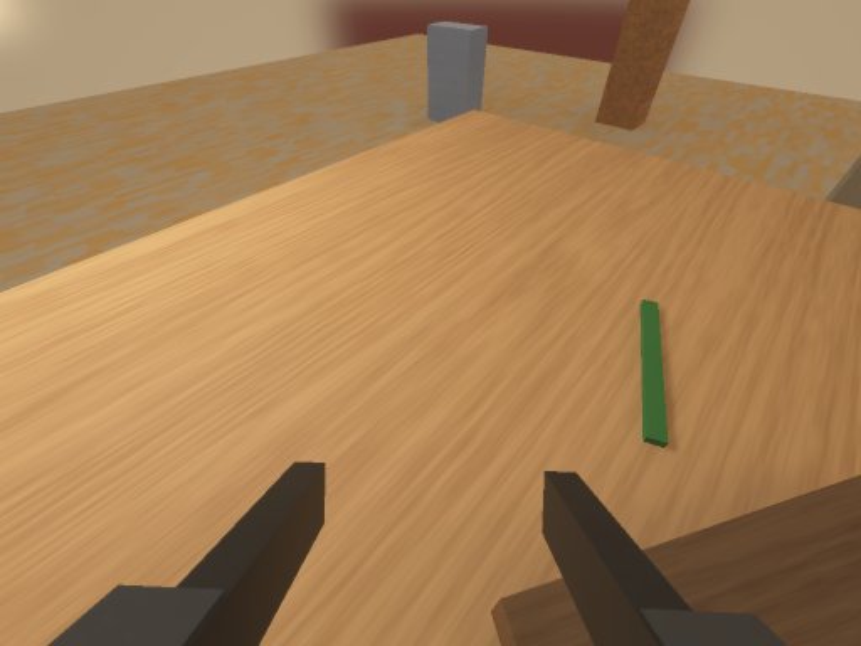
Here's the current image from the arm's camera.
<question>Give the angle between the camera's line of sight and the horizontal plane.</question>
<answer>46 degrees.</answer>
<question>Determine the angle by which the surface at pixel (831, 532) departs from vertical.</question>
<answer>90 degrees.</answer>
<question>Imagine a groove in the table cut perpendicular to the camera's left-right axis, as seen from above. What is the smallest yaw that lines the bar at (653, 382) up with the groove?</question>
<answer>21 degrees.</answer>
